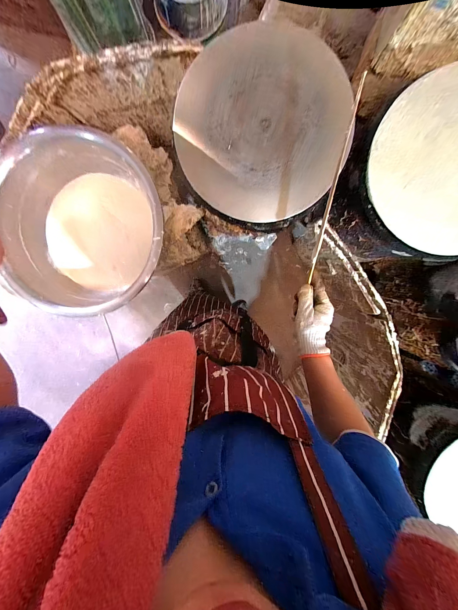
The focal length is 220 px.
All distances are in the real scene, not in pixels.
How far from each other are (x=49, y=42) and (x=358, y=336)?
2.261 meters

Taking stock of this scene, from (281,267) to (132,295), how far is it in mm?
947

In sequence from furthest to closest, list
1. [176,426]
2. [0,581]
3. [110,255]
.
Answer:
[110,255], [176,426], [0,581]

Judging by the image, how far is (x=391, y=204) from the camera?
1.655ft

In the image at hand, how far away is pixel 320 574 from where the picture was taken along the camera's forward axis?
0.511 feet

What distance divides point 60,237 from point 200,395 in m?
0.823

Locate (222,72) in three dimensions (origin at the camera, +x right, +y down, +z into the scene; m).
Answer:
(-0.014, -0.478, 0.459)

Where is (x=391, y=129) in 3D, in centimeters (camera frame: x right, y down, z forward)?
(35.0, -37.9, 48.2)

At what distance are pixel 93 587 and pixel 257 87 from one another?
0.699 meters

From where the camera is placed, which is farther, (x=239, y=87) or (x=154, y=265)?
(x=154, y=265)

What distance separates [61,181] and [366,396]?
124.8 cm

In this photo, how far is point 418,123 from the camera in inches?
18.75

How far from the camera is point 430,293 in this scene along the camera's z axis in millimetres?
673

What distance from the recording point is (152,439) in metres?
0.176

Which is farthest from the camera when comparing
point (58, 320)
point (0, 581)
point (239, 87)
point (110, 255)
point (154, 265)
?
point (58, 320)

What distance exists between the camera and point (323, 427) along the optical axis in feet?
1.331

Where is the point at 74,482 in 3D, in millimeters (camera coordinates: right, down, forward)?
(-104, 120, 151)

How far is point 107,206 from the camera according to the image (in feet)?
2.458

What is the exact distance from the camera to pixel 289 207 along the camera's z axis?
1.668 feet

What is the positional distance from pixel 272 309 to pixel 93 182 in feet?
3.483

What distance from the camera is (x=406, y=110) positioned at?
476 millimetres

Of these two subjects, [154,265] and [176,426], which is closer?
[176,426]
